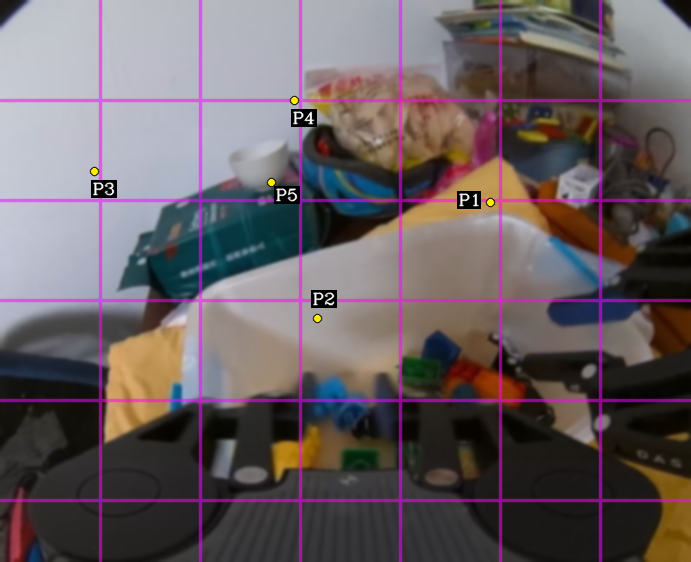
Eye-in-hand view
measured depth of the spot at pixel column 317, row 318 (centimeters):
25
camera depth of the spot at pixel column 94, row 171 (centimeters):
42
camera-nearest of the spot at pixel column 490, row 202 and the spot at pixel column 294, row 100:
spot at pixel column 490, row 202
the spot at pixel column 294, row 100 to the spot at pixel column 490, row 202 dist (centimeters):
39
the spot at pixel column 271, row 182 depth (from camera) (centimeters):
46
